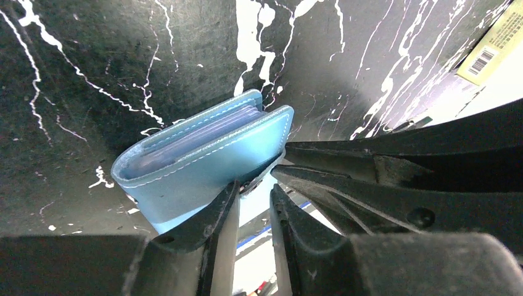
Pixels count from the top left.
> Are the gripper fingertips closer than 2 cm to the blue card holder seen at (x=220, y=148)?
No
